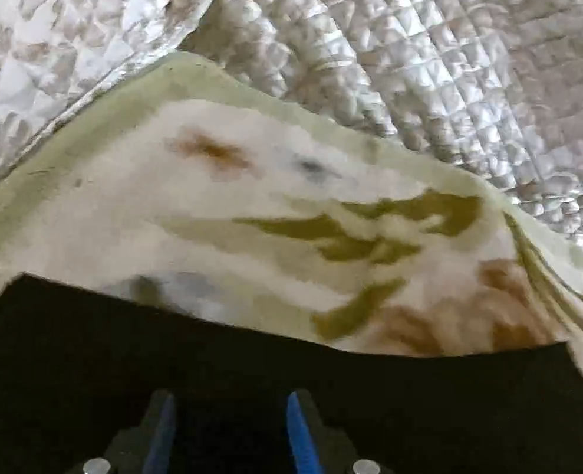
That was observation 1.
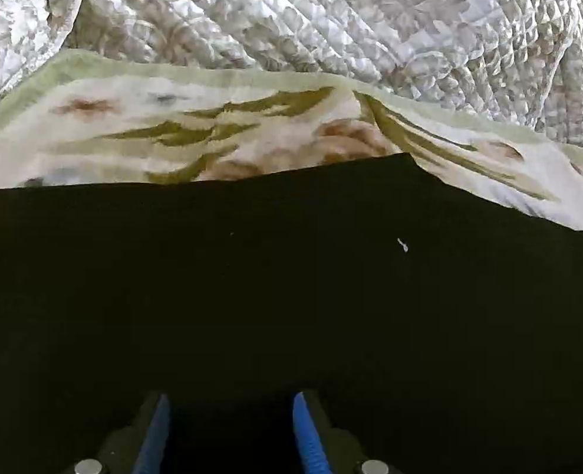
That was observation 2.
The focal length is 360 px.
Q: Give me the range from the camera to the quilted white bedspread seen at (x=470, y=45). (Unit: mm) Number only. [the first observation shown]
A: 365
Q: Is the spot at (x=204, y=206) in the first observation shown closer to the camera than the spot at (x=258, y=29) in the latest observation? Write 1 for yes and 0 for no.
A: 1
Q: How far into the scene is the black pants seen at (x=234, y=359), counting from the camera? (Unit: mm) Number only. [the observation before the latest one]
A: 131
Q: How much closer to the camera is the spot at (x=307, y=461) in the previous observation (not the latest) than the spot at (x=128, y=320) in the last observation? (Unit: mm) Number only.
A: 48
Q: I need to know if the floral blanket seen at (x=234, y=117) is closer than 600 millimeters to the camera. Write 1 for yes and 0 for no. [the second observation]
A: 1
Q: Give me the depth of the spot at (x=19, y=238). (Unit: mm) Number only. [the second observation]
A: 147
